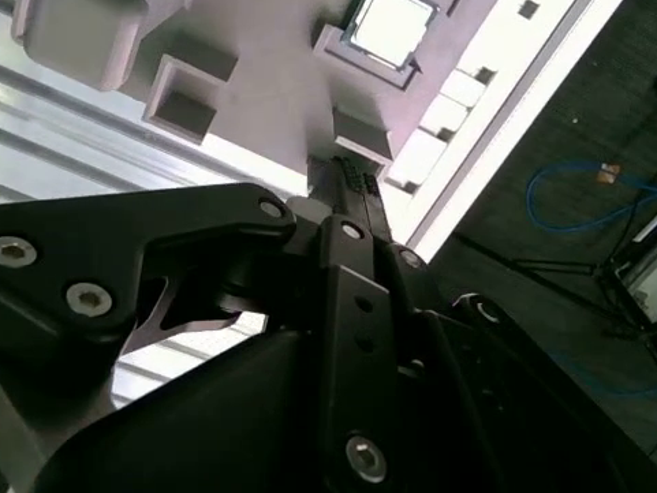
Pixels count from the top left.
How far off is the cpu at column 389, row 21 from whoever took this picture?
Options: 0.545 m | 0.189 m | 0.383 m | 0.269 m
0.269 m
How far is it from the surface at column 6, row 14 over to the cpu at column 389, row 21?
Options: 0.299 m | 0.208 m
0.208 m
What's the depth of the surface at column 206, row 195 in this frame?
Options: 0.109 m | 0.038 m | 0.023 m | 0.065 m
0.109 m
What's the depth to the surface at column 439, row 337?
Options: 0.149 m | 0.097 m
0.097 m
Depth of the surface at column 6, row 14 from the viewer?
Options: 0.130 m | 0.281 m
0.281 m
What's the depth of the surface at column 60, row 298 in this frame?
Options: 0.022 m | 0.128 m | 0.071 m | 0.039 m
0.071 m
Out of the surface at column 628, row 254 and the surface at column 380, row 27, which is closer in?
Options: the surface at column 380, row 27 | the surface at column 628, row 254
the surface at column 380, row 27
